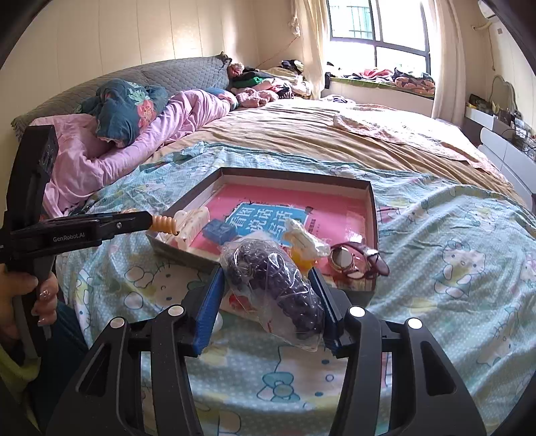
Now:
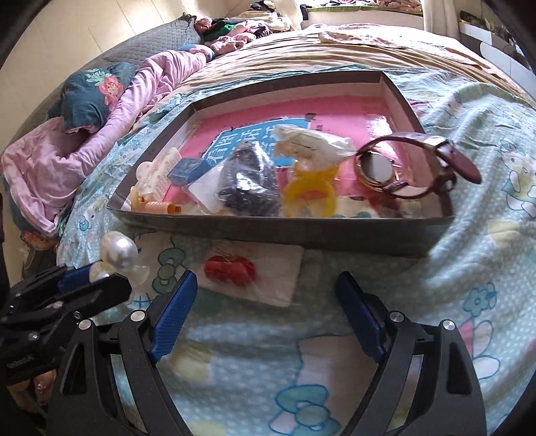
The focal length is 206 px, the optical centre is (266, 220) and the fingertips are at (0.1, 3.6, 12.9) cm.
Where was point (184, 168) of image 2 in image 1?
[216, 227]
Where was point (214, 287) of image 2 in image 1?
[231, 311]
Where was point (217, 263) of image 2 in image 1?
[234, 298]
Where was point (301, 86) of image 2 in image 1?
[307, 181]
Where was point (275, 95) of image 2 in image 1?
[286, 183]
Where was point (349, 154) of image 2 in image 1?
[324, 255]
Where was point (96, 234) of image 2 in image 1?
[120, 248]
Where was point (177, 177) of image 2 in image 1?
[211, 233]
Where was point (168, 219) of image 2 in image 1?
[200, 260]
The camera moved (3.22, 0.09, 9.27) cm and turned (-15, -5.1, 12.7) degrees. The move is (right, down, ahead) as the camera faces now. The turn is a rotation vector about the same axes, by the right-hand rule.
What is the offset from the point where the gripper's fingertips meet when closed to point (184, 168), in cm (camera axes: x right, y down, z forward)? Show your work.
Match in image 1: (216, 227)
Lens distortion: too large to triangulate
Depth ≈ 18.4 cm
Right of the camera ≈ -7.9 cm
Down from the camera ≈ -5.1 cm
Offset = (right, down, depth) − fingertips = (-7.9, -5.1, 18.4) − (0.1, 3.6, 12.9) = (-8.0, -8.7, 5.5) cm
Between the fingers? no
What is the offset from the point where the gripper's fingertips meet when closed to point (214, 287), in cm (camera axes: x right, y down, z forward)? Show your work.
Match in image 1: (231, 311)
Lens distortion: small
Without the rotation = (231, 311) rotated by (15, 5.1, -12.7) degrees = (265, 255)
Parallax in x = 265 − 214 = 51 px
Pixels from centre = 265 − 266 = -1 px
Depth = (focal length × move right − pixels from centre × move ahead) ÷ parallax = (206 × 3.22 − (-1) × 9.27) ÷ 51 = (663.32 − (-9.27)) ÷ 51 = 672.59 ÷ 51 = 13.2 cm
Right of the camera ≈ -3.5 cm
Down from the camera ≈ 4.6 cm
Offset = (right, down, depth) − fingertips = (-3.5, 4.6, 13.2) − (0.1, 3.6, 12.9) = (-3.6, 1.0, 0.3) cm
Between the fingers? maybe
